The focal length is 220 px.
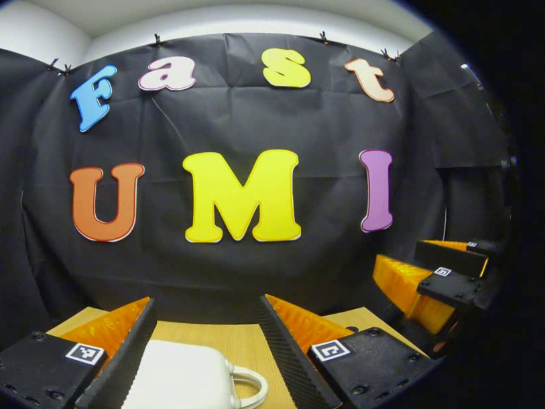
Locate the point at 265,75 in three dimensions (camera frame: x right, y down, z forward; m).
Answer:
(0.012, -0.505, 0.617)

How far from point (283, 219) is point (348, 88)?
630 millimetres

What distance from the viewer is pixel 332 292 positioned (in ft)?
2.12

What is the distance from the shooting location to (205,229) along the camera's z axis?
565mm

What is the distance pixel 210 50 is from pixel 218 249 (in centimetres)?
82.3

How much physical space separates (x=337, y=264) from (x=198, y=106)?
0.71m

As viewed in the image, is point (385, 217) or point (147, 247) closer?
point (147, 247)

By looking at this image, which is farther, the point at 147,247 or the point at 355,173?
the point at 355,173

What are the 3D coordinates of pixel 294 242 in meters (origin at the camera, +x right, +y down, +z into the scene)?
(0.068, 0.123, 0.611)

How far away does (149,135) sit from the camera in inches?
21.32

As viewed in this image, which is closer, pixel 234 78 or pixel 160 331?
pixel 160 331

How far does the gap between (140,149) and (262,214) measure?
43.3cm

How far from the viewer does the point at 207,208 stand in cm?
56.5

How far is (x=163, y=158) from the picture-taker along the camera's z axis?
1.804 ft

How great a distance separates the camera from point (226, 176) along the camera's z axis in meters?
0.58

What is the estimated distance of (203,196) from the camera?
563 millimetres

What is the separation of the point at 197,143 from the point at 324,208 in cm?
43.2

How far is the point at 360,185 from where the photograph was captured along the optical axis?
664 mm

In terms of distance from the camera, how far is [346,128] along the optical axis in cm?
66.1

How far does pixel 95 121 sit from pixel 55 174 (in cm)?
27.0

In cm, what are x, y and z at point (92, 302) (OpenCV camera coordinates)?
(-59.9, 40.8, 47.1)
